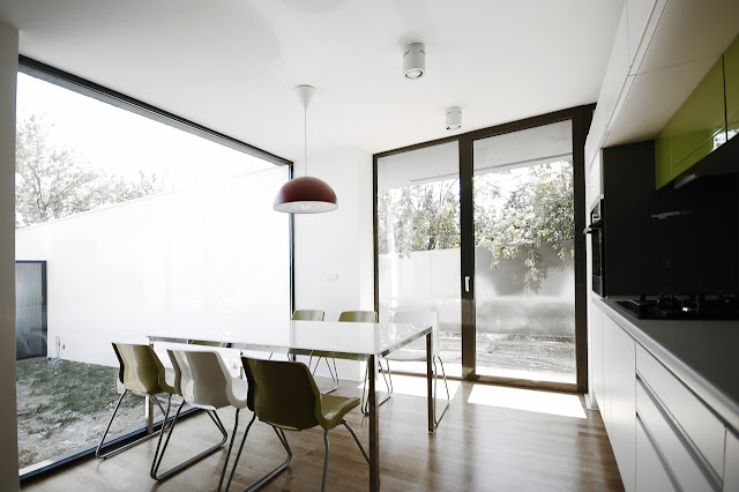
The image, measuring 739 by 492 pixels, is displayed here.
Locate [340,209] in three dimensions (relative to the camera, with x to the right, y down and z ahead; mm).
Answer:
(-382, -472, 4867)

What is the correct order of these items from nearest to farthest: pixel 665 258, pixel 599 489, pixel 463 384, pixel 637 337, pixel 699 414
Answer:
pixel 699 414 < pixel 637 337 < pixel 599 489 < pixel 665 258 < pixel 463 384

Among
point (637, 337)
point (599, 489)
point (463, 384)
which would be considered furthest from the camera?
point (463, 384)

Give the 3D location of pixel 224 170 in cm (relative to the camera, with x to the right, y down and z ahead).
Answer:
(-170, -89, 440)

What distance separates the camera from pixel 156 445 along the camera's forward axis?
292 centimetres

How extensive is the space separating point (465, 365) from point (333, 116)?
3.14 meters

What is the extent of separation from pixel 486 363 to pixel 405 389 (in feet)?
3.20

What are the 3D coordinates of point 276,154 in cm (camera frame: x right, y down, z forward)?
(-125, -123, 502)

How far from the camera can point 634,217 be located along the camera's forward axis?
266 centimetres

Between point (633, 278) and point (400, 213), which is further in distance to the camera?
point (400, 213)

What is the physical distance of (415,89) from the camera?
10.9 feet

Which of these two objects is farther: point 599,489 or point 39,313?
point 39,313

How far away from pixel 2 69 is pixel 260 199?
2.83m

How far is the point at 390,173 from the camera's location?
5070 mm

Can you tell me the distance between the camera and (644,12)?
157cm

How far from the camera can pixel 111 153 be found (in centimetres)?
314

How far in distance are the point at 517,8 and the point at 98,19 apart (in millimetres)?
2540

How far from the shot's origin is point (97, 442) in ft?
9.34

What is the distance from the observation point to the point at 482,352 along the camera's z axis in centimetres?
431

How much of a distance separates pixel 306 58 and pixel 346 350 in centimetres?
213

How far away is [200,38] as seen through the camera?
2.50m

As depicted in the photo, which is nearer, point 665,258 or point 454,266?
point 665,258

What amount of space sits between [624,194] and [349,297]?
3081 millimetres
